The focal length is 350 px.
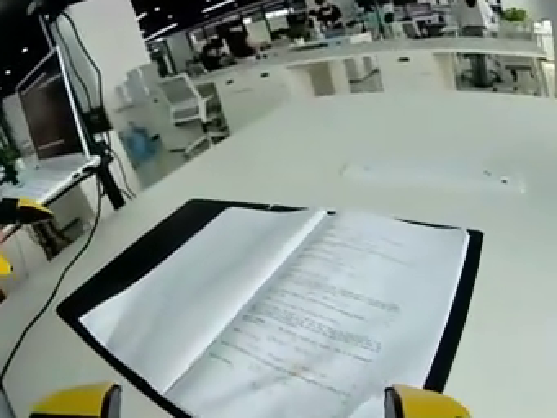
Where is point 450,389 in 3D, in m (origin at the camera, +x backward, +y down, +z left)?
(-0.207, 0.128, -0.131)

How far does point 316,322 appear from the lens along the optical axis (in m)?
0.29

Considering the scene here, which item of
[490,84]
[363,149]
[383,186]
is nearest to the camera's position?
[383,186]

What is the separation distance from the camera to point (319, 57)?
254.9 cm

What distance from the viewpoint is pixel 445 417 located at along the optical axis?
0.242 feet

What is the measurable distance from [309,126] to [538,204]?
605 millimetres

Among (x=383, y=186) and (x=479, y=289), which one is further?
(x=383, y=186)

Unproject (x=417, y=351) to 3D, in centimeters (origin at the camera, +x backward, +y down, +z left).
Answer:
(-23.7, 10.8, -11.1)

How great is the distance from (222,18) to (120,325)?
577.3 cm

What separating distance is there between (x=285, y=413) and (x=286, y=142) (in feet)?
2.14

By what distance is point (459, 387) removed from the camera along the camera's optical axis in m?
0.21

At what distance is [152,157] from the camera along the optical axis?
12.717 feet

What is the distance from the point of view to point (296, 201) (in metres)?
0.52

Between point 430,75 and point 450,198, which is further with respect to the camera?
point 430,75

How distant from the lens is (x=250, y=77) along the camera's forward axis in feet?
9.04

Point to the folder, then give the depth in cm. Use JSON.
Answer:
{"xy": [280, 319], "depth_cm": 30.2}

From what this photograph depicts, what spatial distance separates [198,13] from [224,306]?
5996 mm

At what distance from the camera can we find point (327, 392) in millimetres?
224
